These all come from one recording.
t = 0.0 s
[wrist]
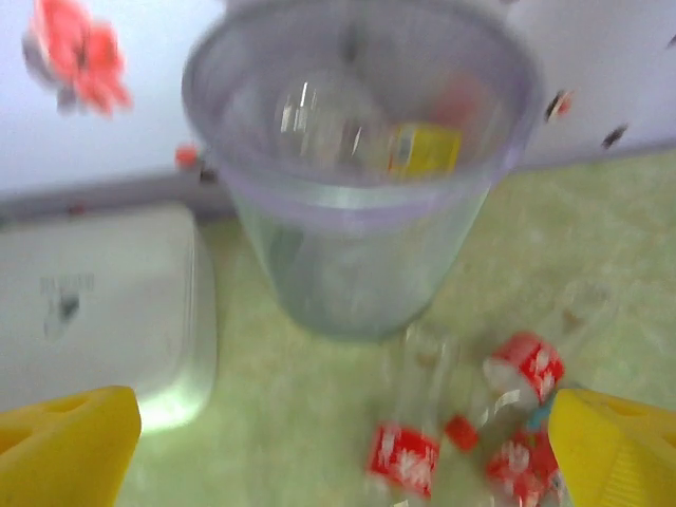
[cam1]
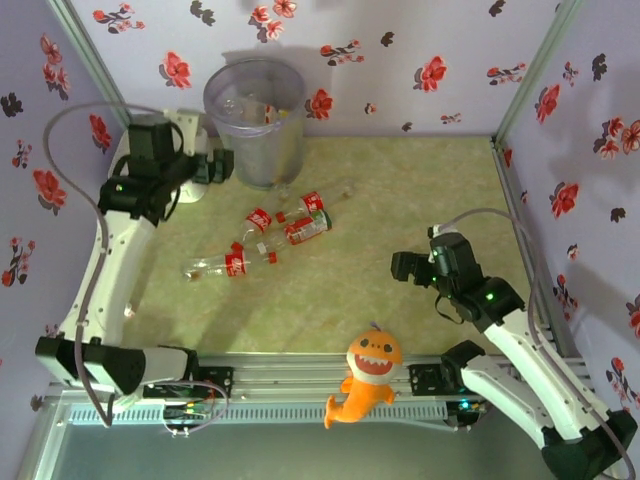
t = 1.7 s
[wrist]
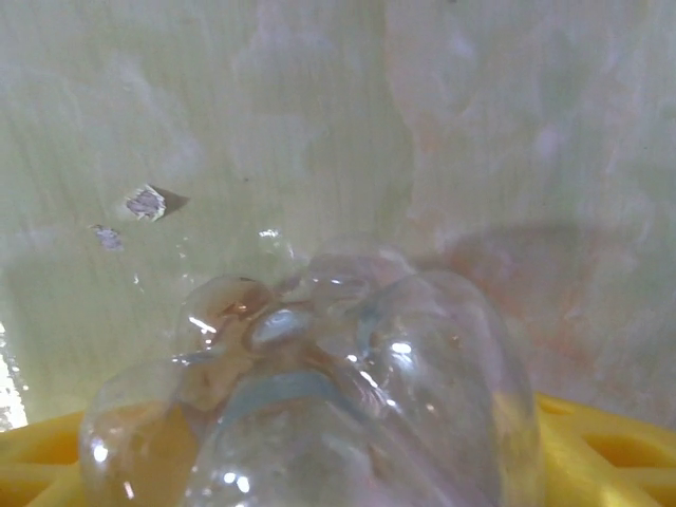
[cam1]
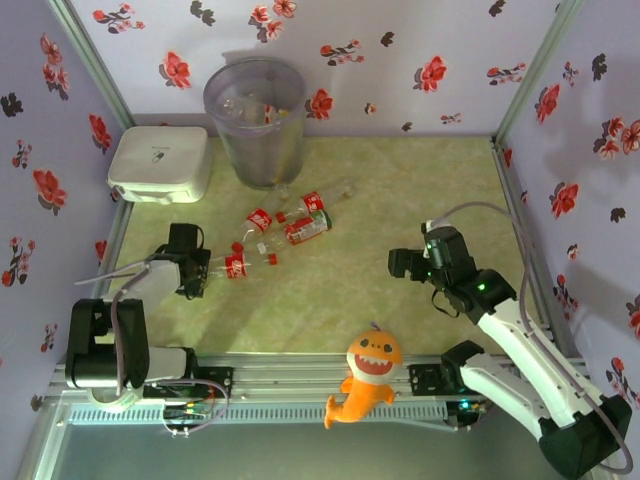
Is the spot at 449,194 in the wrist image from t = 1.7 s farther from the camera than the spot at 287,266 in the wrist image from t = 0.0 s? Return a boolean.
False

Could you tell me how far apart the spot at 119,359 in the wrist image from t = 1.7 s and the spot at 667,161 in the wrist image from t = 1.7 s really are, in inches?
~6.2 inches.

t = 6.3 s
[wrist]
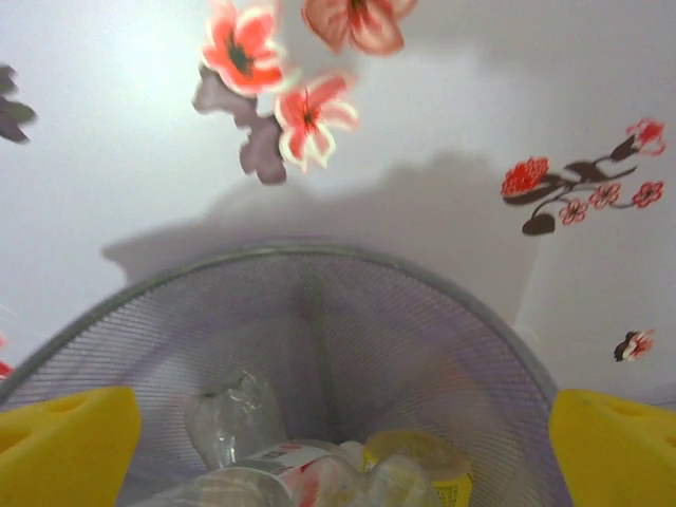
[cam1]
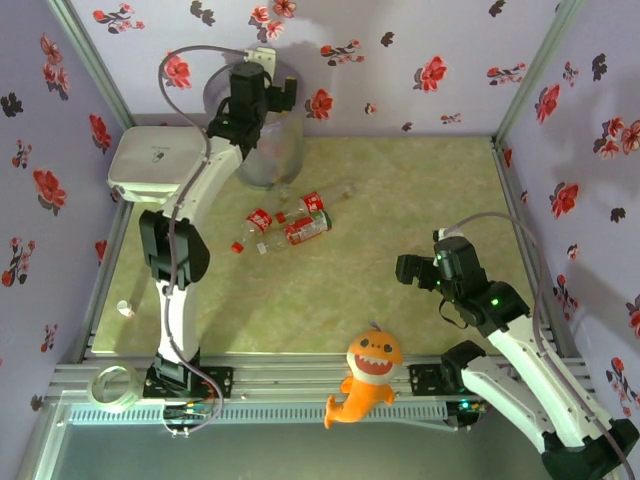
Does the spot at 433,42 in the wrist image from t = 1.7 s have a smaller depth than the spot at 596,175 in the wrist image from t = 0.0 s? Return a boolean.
True

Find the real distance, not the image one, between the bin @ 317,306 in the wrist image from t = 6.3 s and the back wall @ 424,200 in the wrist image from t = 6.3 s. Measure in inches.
~4.1 inches.

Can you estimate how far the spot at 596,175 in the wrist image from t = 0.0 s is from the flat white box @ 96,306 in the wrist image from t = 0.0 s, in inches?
~27.0 inches.

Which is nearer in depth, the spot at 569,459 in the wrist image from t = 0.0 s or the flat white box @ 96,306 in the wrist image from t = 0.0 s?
The spot at 569,459 in the wrist image from t = 0.0 s.

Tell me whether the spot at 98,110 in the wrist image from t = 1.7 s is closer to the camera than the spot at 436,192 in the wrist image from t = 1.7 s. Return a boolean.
True

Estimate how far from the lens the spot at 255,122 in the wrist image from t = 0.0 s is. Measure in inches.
~15.4 inches.

